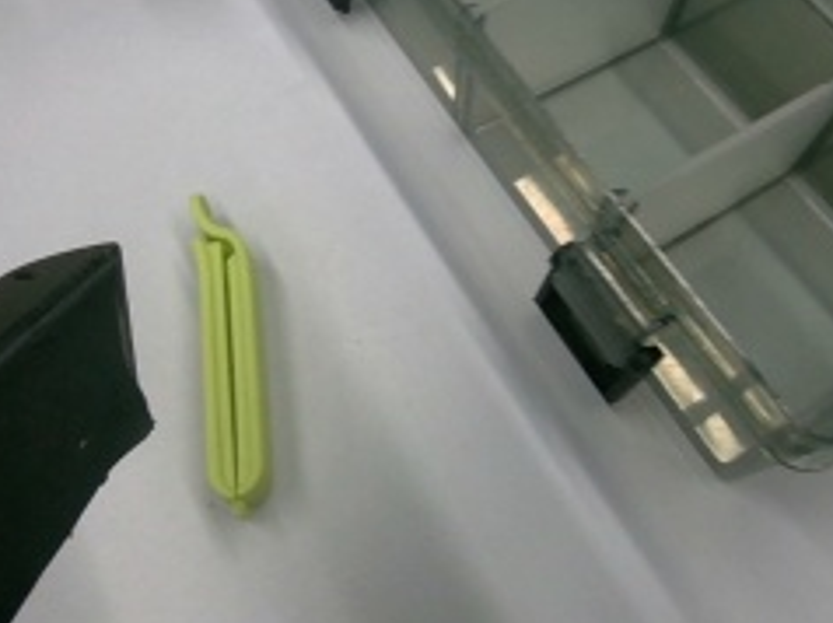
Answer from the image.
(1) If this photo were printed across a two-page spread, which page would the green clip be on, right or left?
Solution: Left
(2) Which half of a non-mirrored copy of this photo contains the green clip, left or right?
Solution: Left
